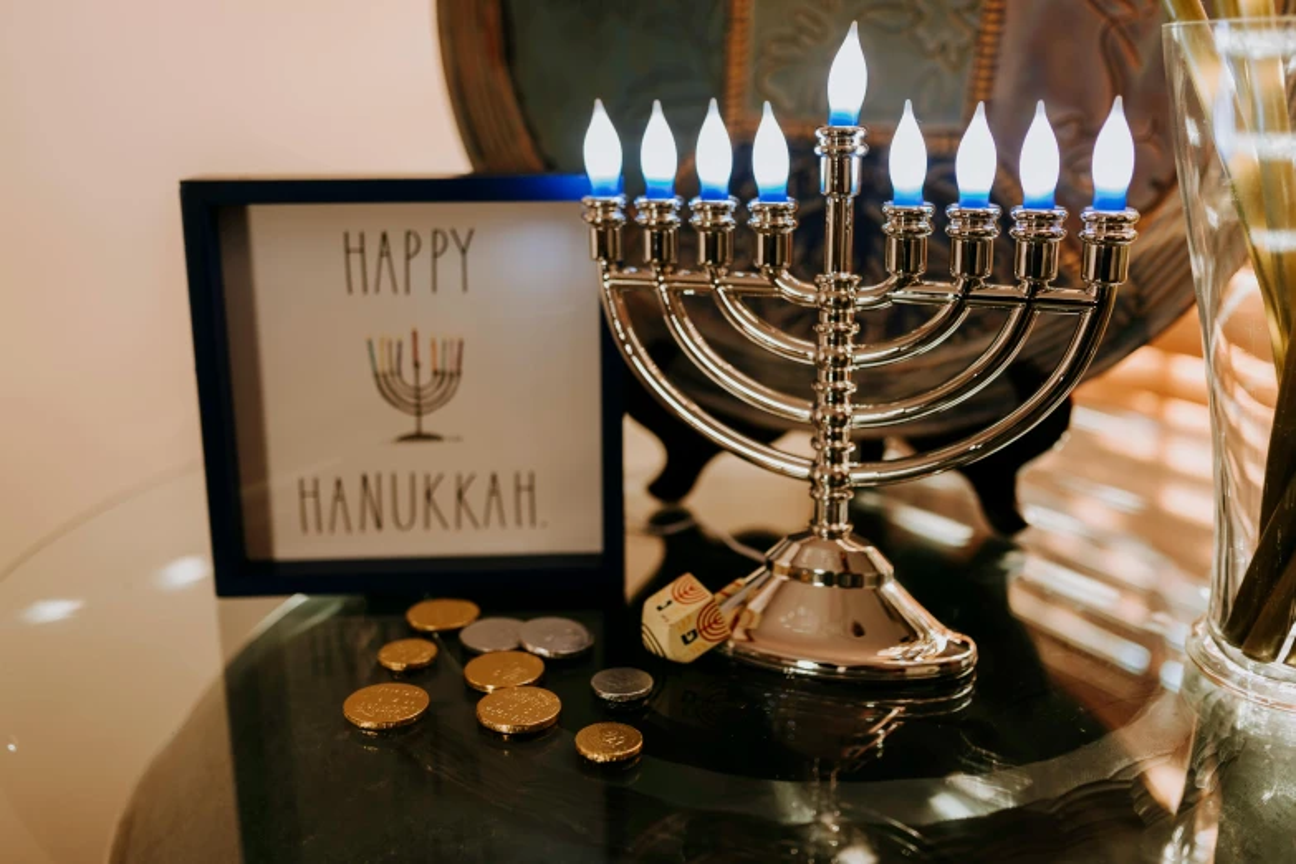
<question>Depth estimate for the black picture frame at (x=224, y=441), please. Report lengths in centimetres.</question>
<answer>83.1</answer>
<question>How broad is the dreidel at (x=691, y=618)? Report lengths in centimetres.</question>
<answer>3.6</answer>
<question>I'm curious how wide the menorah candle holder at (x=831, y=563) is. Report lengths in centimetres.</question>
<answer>25.7</answer>
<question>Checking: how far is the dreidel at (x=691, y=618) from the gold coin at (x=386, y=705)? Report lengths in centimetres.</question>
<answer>14.7</answer>
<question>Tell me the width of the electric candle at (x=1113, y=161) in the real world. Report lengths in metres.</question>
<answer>0.016</answer>
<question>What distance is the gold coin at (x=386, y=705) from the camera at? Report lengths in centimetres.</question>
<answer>71.1</answer>
